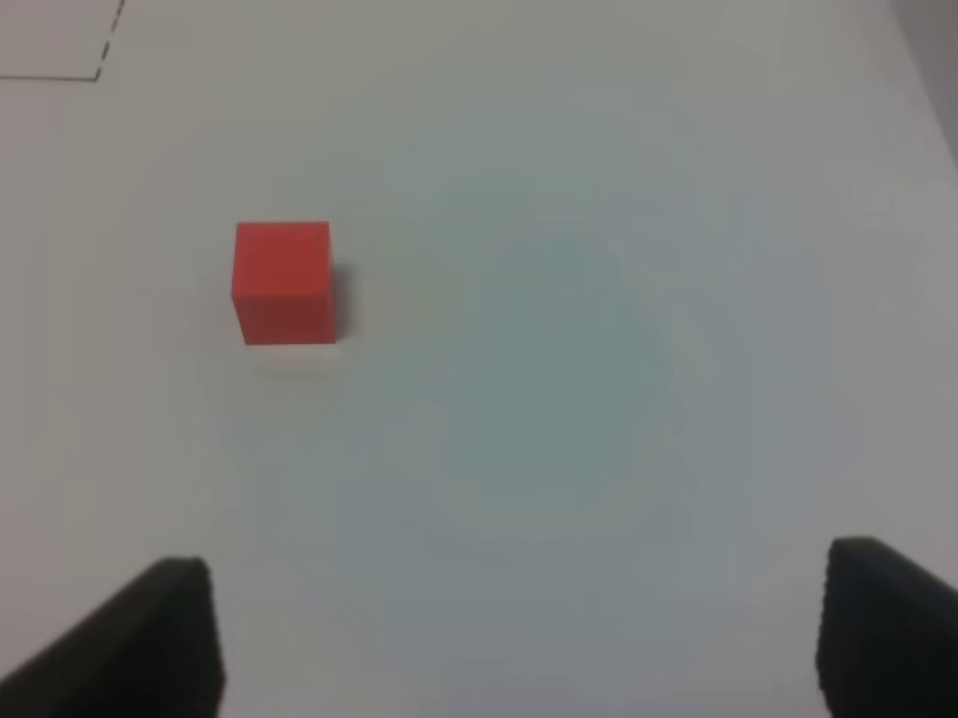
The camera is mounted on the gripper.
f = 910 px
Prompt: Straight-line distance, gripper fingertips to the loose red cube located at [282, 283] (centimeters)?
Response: The loose red cube located at [282, 283] is 28.7 cm away.

